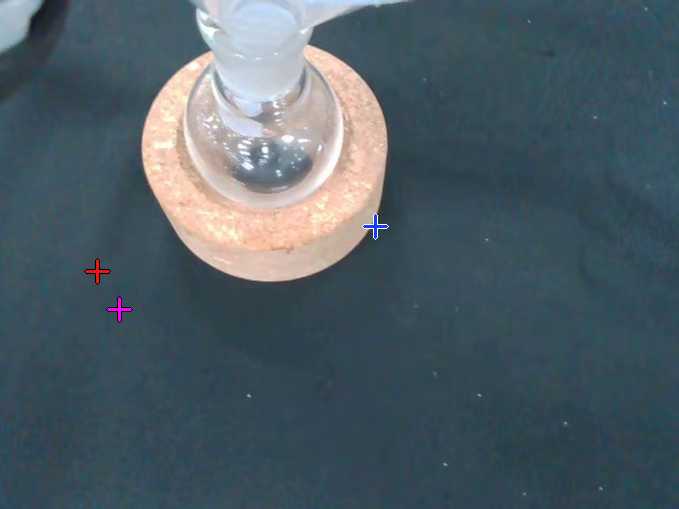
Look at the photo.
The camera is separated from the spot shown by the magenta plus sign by 23.2 cm.
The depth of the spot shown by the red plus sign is 23.7 cm.
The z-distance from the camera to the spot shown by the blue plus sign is 24.6 cm.
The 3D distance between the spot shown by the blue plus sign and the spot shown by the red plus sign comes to 10.3 cm.
